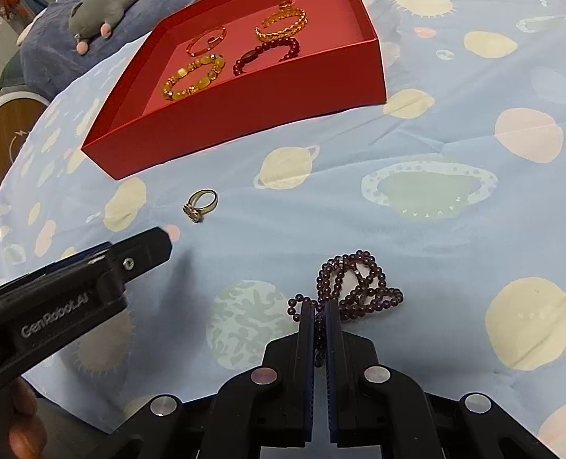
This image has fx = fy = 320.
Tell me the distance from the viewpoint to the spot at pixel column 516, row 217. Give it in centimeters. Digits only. 12.9
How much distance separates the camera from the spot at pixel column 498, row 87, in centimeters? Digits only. 16.5
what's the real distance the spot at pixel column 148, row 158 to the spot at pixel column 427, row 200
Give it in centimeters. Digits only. 20.8
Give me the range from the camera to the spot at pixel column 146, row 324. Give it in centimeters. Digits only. 18.5
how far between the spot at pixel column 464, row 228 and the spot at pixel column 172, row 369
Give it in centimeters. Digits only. 17.2
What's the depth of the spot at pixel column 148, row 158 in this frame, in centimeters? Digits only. 24.2
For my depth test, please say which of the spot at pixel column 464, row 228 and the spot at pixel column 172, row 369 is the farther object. spot at pixel column 172, row 369
